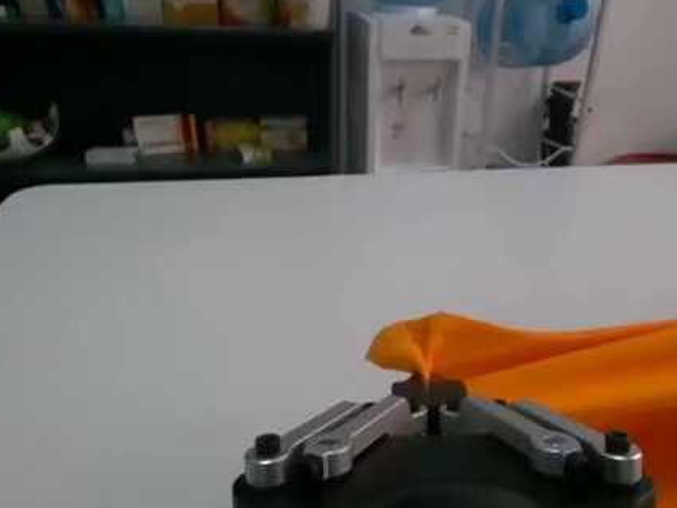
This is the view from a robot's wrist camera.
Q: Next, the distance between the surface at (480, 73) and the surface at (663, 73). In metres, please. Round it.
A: ~0.8 metres
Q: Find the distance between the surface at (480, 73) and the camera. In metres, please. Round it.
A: ~1.8 metres
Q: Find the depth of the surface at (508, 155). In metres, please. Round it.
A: ~2.0 metres
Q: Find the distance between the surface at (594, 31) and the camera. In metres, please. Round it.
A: ~1.5 metres
